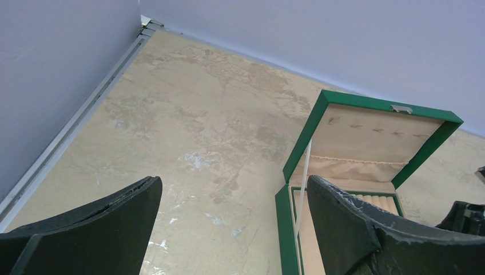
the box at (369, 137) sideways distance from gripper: right by 21 centimetres
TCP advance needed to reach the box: 19 centimetres
